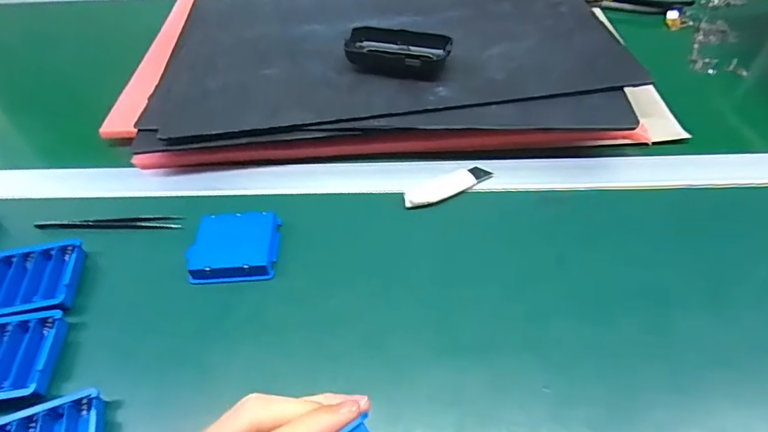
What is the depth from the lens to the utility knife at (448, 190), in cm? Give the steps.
Opposite edges: (404, 206), (493, 172)
Actual span across the view ≈ 8.7 cm
Span in pixels = √((493 - 404)² + (206 - 172)²) = 95 px
Focal length ≈ 450 px
Distance from the camera = focal length · actual span / span in pixels = 450 · 8.7 / 95 = 41.2 cm
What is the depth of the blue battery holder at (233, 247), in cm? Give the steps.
Opposite edges: (185, 251), (278, 251)
Actual span across the view ≈ 7.9 cm
Span in pixels = 278 - 185 = 93 px
Distance from the camera = focal length · actual span / span in pixels = 450 · 7.9 / 93 = 38.2 cm
